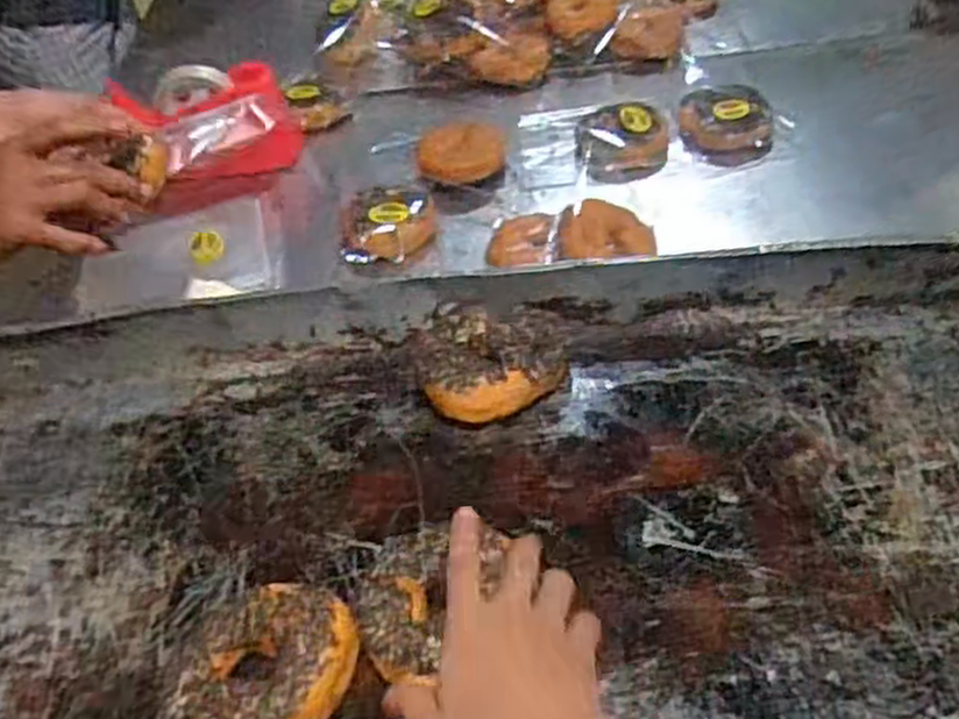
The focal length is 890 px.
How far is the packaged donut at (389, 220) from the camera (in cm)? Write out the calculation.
Opposite edges: (342, 225), (437, 225)
Real size ~ 9.7 cm
Size in pixels = 437 - 342 = 95 px
Distance from the camera = focal length * real size / size in pixels = 890 * 9.7 / 95 = 90.9 cm
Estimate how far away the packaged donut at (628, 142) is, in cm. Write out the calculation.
Opposite edges: (576, 142), (669, 142)
Real size ~ 10.3 cm
Size in pixels = 669 - 576 = 93 px
Distance from the camera = focal length * real size / size in pixels = 890 * 10.3 / 93 = 98.6 cm
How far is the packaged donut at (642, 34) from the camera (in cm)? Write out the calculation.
Opposite edges: (611, 38), (683, 38)
Real size ~ 9.2 cm
Size in pixels = 683 - 611 = 72 px
Distance from the camera = focal length * real size / size in pixels = 890 * 9.2 / 72 = 113.7 cm
